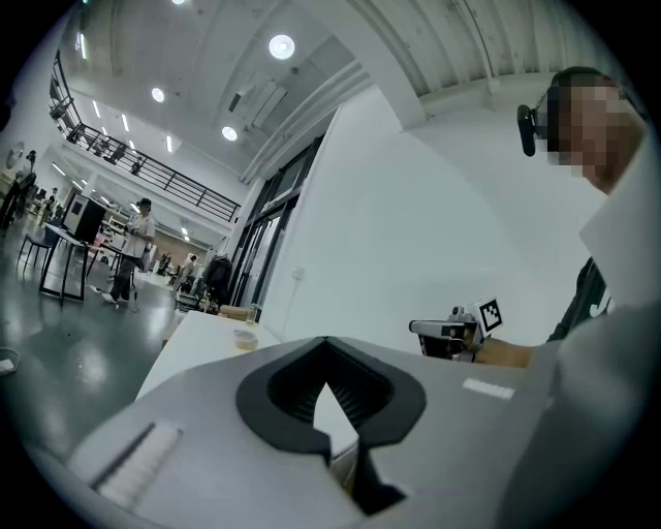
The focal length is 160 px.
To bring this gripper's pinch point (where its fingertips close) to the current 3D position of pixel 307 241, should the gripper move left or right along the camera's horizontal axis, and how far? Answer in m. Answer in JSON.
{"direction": "left", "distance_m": 0.187}

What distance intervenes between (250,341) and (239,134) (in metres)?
5.996

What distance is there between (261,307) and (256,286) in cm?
31.7

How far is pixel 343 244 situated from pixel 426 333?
760 mm

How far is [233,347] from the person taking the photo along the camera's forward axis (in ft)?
2.057

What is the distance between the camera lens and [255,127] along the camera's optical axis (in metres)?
3.600

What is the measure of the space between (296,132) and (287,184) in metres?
1.426

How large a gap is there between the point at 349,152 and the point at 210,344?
182.4 centimetres

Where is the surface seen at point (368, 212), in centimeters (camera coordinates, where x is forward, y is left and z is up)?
(93.6, -24.5, 31.7)

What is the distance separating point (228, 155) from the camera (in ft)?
14.644

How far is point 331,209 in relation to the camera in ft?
3.956

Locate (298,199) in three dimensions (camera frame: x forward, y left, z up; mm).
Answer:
(1610, 327, 685)

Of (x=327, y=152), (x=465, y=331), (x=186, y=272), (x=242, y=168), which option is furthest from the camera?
(x=242, y=168)

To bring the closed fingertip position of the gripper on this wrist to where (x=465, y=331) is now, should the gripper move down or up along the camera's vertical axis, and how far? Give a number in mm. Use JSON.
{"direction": "down", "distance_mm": 88}

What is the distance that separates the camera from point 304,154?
364.6 centimetres

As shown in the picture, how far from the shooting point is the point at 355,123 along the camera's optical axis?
1.540 meters

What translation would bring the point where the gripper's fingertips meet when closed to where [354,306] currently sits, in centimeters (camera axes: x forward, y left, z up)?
(67.0, -12.4, -17.2)

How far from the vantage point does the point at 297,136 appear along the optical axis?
3.271 metres

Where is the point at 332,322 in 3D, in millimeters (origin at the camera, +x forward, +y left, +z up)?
(833, -16, -335)

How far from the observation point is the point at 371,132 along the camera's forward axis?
1.242 meters

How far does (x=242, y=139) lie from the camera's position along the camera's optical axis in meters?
3.955

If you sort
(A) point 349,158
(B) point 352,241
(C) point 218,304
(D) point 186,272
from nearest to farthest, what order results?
1. (B) point 352,241
2. (A) point 349,158
3. (C) point 218,304
4. (D) point 186,272

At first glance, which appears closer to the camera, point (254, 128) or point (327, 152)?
point (327, 152)

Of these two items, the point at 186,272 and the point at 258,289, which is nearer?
the point at 258,289

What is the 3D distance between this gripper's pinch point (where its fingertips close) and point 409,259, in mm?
673

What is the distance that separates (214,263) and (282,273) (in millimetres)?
2961
